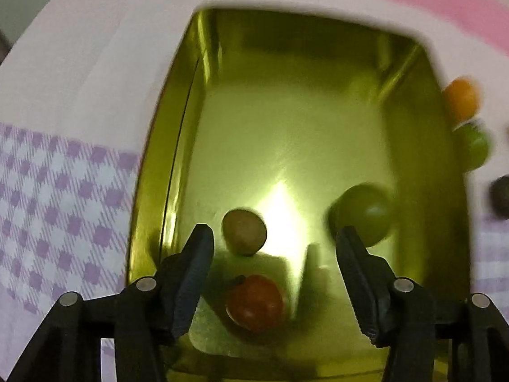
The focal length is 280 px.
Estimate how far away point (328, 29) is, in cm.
18.5
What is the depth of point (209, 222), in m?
0.160
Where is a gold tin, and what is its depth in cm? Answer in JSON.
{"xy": [182, 132], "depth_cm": 17.6}
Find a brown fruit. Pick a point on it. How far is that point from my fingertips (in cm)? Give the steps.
Where the fingertips would meet: at (272, 229), depth ≈ 13.1 cm
Brown fruit: at (244, 232), depth ≈ 14.2 cm
Forward = object depth − fingertip depth = 14.2 − 13.1 = 1.1 cm
Right of the fingertips ≈ -1.5 cm
Down from the fingertips ≈ 0.4 cm
Total distance = √(forward² + right² + down²) = √(1.1² + (-1.5)² + 0.4²) = 1.9 cm
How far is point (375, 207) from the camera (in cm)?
14.0
